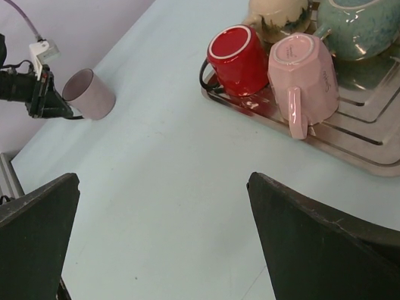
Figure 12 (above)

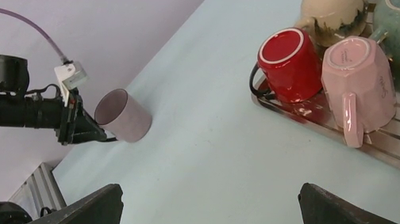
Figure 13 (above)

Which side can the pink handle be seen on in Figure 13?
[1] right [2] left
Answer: 1
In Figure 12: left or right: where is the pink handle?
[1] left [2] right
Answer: 2
